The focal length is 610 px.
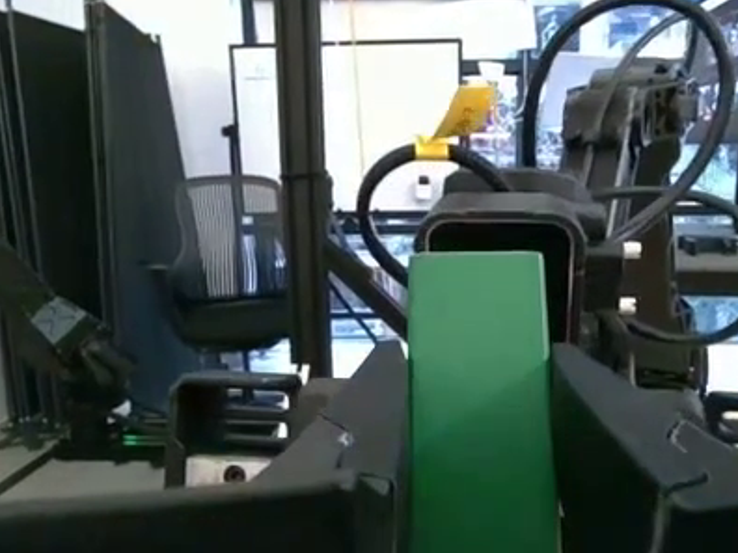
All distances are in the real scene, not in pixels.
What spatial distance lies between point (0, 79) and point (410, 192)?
1.84 m

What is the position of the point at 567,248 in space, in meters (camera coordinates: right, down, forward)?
(0.056, -0.008, 0.163)

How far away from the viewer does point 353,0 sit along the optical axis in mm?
3322

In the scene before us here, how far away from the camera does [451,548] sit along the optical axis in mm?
87

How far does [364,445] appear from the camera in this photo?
70 mm

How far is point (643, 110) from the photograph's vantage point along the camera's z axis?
1.188ft

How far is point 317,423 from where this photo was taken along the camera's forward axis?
0.08m

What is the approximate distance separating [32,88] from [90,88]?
0.28 metres

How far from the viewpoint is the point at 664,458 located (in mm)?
65

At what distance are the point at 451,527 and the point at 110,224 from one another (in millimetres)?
2571

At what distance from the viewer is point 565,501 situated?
0.09 meters

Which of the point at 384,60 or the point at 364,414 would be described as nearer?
the point at 364,414

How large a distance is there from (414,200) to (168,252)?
4.120ft

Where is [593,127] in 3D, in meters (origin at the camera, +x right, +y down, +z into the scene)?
(0.135, -0.090, 0.348)

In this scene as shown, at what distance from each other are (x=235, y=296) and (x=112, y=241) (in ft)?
1.69

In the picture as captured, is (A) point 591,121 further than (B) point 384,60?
No

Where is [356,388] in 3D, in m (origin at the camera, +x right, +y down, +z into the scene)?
(-0.001, 0.016, 0.087)

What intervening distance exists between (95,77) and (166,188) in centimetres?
52.5

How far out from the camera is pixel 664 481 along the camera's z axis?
0.203ft

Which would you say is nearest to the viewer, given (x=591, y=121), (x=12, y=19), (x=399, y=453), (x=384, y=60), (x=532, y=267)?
(x=399, y=453)

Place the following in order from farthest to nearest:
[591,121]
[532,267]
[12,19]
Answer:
[12,19], [591,121], [532,267]

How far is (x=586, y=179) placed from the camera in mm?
338
